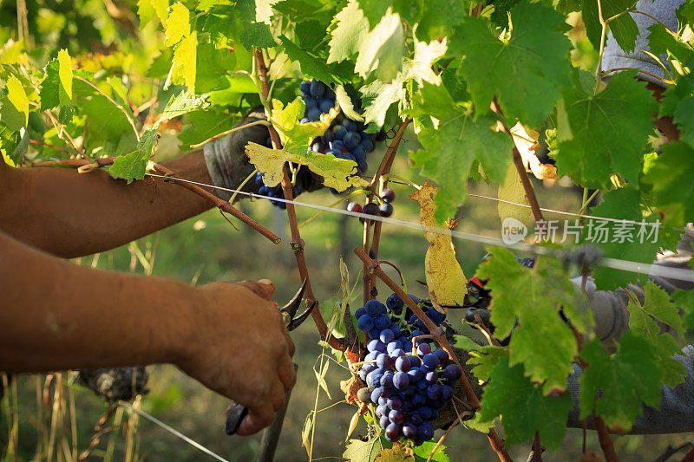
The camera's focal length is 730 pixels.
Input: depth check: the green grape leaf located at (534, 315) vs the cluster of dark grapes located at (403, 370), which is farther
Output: The cluster of dark grapes.
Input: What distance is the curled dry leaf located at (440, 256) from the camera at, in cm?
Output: 84.4cm.
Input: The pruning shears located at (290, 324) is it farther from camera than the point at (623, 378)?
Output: Yes.
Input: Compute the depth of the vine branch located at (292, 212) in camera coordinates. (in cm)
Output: 88.2cm.
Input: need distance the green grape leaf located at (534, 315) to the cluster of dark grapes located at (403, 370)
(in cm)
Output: 17.9cm.
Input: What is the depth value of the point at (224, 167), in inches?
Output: 42.2in.
